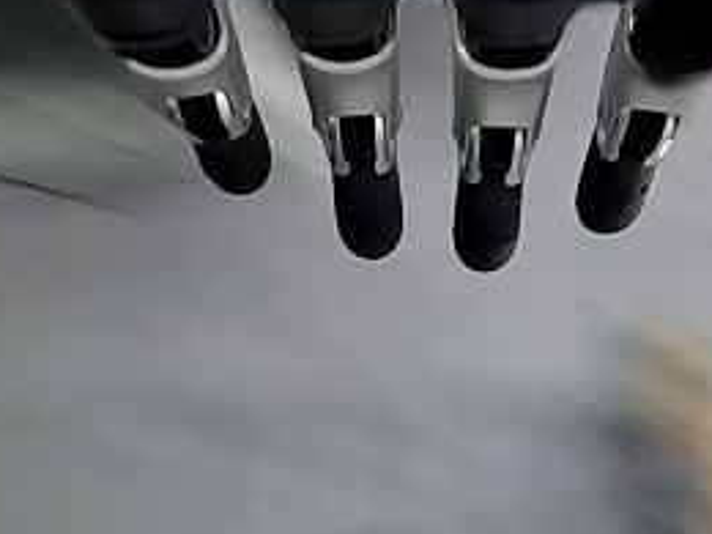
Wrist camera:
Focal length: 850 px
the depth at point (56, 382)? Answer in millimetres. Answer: I'd estimate 768 mm.
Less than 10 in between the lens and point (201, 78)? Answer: Yes.
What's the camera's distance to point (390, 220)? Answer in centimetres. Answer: 18.2 cm, roughly.
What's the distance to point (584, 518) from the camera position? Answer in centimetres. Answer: 64.8 cm.
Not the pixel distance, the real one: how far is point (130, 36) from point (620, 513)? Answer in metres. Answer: Approximately 0.593 m.
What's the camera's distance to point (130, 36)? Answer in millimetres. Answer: Around 159 mm.
